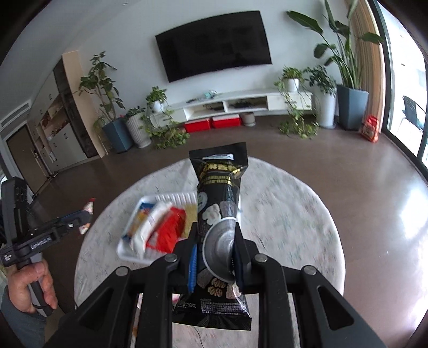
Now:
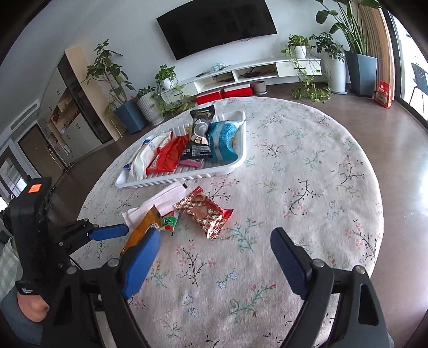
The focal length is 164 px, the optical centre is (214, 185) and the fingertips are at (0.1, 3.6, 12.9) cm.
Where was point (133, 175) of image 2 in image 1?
[133, 250]
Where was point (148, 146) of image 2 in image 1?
[148, 221]
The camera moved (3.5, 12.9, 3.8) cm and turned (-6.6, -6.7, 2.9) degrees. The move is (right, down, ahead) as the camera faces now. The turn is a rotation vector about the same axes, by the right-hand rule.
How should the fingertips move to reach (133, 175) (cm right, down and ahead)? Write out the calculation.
Same point in image 1: (133, 250)
Lens distortion: too large to triangulate
Depth by eye ≈ 29.6 cm
Right of the camera ≈ -16.1 cm
Down from the camera ≈ -2.1 cm
Offset = (right, down, depth) - fingertips = (-16.1, -2.1, 29.6) - (0.1, 3.6, 12.9) = (-16.2, -5.7, 16.7) cm
Would closing now pinch that exact spot? no
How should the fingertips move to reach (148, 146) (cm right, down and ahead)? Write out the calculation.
Same point in image 1: (148, 221)
Lens distortion: too large to triangulate
Depth by eye ≈ 32.4 cm
Right of the camera ≈ -14.1 cm
Down from the camera ≈ -8.5 cm
Offset = (right, down, depth) - fingertips = (-14.1, -8.5, 32.4) - (0.1, 3.6, 12.9) = (-14.2, -12.1, 19.5) cm
Would closing now pinch that exact spot? no
